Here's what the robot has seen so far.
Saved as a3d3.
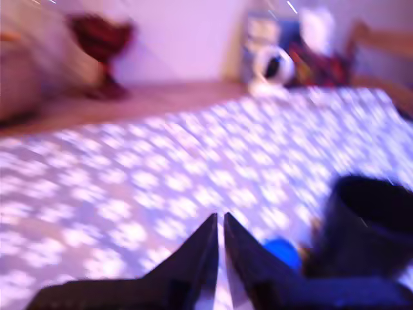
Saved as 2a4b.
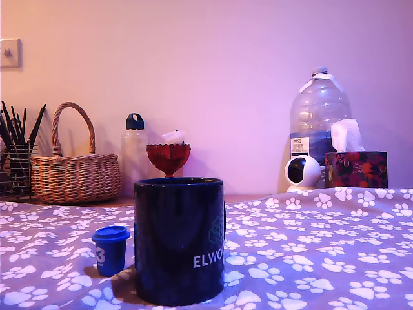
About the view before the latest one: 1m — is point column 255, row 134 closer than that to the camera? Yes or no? Yes
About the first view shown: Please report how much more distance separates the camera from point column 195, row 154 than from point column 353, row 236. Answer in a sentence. Along the depth axis, point column 195, row 154 lies beyond point column 353, row 236 by 0.224m.
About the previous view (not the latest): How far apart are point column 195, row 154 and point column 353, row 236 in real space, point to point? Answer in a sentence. Point column 195, row 154 and point column 353, row 236 are 0.266m apart.
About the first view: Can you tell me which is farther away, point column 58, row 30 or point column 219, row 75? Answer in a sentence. Checking point column 58, row 30 against point column 219, row 75, the farther from the camera turns out to be point column 219, row 75.
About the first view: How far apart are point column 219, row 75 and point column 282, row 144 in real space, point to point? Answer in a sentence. The direct distance between point column 219, row 75 and point column 282, row 144 works out to 0.364m.
